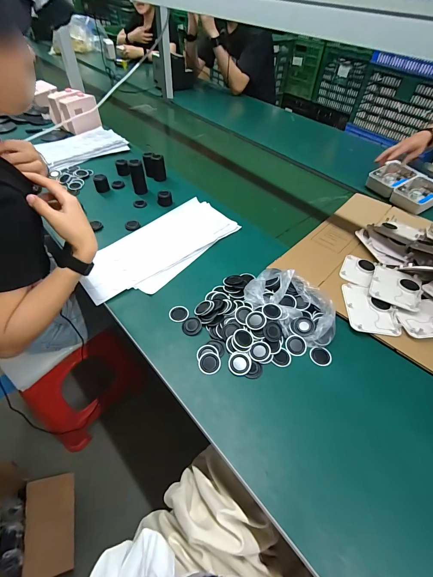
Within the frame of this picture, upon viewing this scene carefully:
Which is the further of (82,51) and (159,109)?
(82,51)

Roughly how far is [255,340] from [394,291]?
0.330m

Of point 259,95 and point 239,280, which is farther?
point 259,95

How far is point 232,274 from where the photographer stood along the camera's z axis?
0.657 m

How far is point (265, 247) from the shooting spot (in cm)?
72.5

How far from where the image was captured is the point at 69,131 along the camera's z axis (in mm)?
1084

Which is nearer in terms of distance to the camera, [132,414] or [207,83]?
[132,414]

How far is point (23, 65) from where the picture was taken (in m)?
0.444

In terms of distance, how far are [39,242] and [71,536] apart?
920 millimetres

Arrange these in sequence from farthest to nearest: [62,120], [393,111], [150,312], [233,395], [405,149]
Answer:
[393,111] → [62,120] → [405,149] → [150,312] → [233,395]

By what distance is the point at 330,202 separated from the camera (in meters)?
0.877

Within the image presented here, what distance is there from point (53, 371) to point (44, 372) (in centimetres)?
2.8

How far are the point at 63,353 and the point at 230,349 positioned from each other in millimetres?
533

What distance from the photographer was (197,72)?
5.648 feet

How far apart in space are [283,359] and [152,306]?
0.928ft

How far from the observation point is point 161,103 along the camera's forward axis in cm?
151.3

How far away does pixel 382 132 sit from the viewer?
7.177 ft

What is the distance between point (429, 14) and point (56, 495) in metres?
1.429

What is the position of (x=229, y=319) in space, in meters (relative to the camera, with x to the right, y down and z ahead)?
(0.025, 0.060, 0.552)

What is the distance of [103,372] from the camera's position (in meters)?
1.073

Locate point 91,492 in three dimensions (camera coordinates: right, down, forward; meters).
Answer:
(-0.436, 0.709, 0.976)

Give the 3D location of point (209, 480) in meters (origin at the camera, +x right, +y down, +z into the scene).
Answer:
(-0.012, 0.332, 0.484)

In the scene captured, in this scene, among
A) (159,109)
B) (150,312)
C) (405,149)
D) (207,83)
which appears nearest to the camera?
(150,312)
